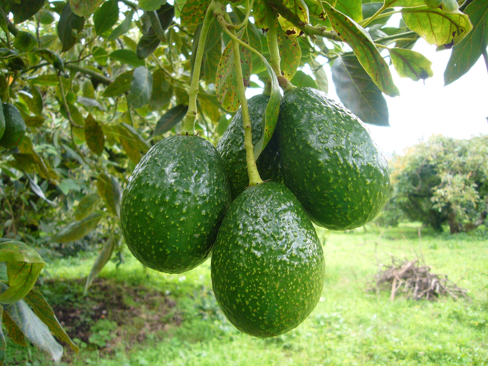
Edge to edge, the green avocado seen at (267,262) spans 7.0 centimeters.
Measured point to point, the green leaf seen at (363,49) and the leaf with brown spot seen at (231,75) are 11.8 centimeters apart.
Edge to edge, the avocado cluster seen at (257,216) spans 17.9 centimeters.
